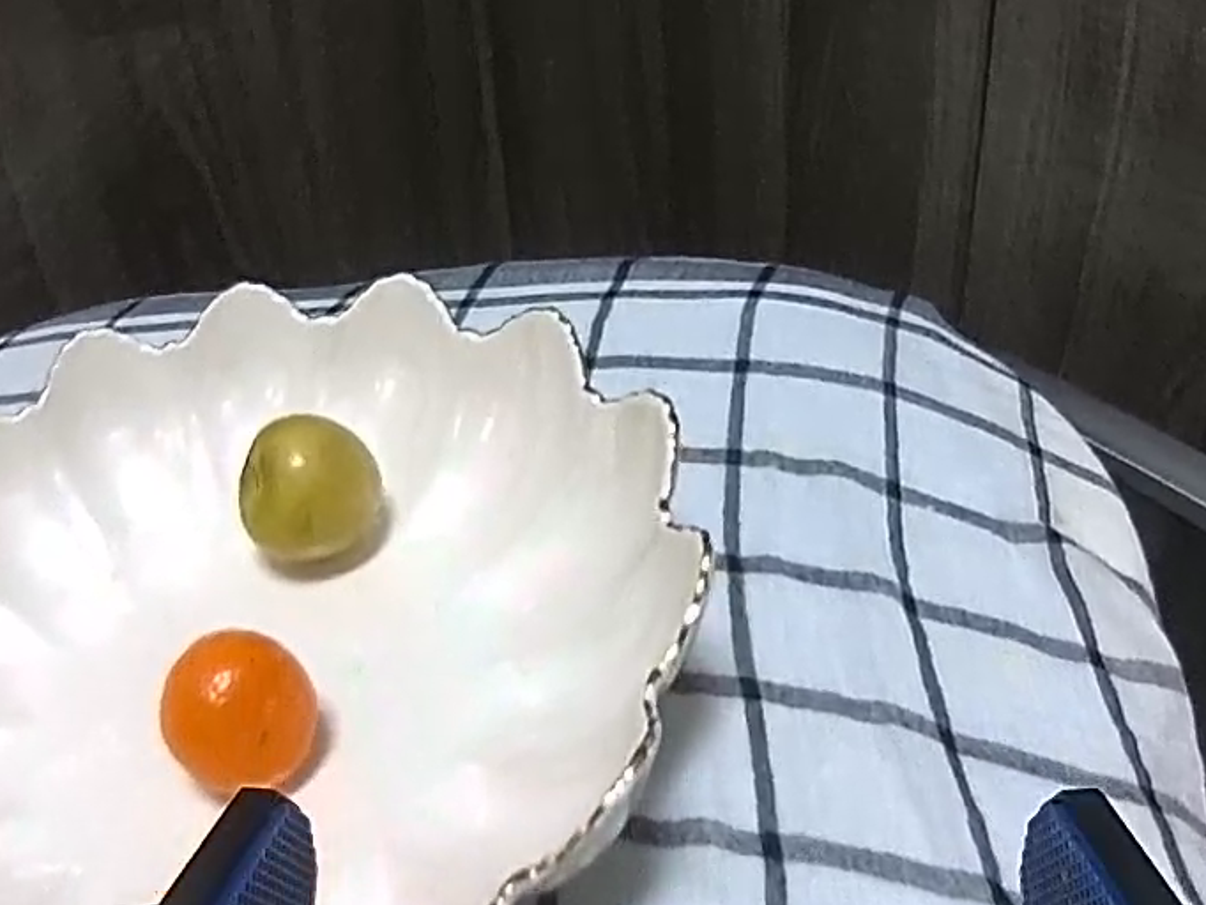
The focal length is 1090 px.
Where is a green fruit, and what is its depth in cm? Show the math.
Location: (313, 495)
Opposite edges: (311, 416), (311, 562)
Size in the image = 562 - 416 = 146 px
Physical size: about 4.7 cm
Depth = focal length * physical size / size in the image = 1090 * 4.7 / 146 = 35.1 cm
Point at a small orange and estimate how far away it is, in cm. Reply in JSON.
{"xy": [234, 695], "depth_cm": 26.5}
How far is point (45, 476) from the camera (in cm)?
34.8
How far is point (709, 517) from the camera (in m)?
0.375
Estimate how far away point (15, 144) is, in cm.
50.6
